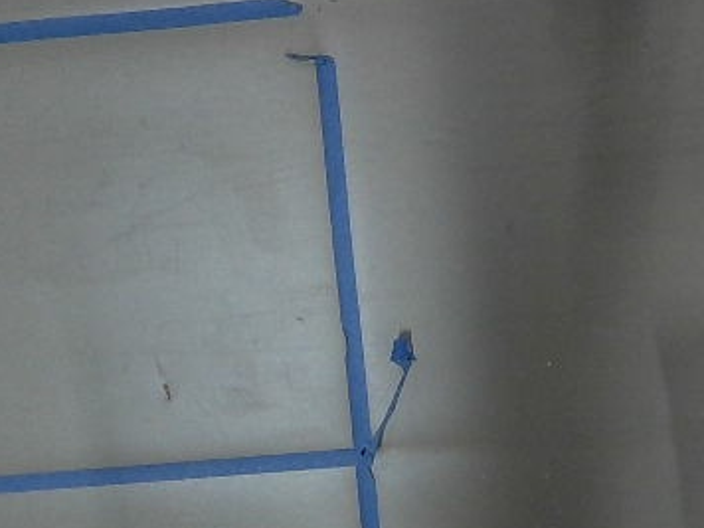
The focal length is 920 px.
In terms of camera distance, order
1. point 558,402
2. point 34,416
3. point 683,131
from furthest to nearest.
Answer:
point 34,416, point 558,402, point 683,131

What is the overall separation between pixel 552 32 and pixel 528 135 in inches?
2.08

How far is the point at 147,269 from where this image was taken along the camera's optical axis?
49.7 centimetres

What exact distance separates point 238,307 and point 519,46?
0.656 ft

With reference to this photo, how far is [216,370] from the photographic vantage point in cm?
50.3

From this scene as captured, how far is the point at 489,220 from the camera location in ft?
1.546

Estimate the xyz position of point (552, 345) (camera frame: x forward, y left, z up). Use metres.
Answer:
(0.479, -0.106, -0.043)

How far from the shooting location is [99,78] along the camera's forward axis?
1.581 feet

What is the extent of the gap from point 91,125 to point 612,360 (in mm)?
298

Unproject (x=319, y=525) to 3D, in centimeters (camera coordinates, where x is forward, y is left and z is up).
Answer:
(51.2, 1.7, -14.3)

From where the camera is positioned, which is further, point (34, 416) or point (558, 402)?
point (34, 416)

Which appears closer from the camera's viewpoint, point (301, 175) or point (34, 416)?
point (301, 175)

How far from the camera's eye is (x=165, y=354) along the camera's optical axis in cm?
50.5

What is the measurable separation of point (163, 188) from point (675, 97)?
0.268 metres

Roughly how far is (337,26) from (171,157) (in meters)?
0.110

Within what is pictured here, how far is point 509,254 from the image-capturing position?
47.3 cm

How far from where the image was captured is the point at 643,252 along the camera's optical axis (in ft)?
1.523

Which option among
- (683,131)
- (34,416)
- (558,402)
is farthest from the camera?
(34,416)

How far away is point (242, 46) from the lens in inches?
18.51

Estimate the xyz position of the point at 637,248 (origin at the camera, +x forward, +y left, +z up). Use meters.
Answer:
(0.465, -0.148, 0.008)

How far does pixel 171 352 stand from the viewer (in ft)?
1.654

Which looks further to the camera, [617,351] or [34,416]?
[34,416]

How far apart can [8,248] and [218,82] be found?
0.143 m
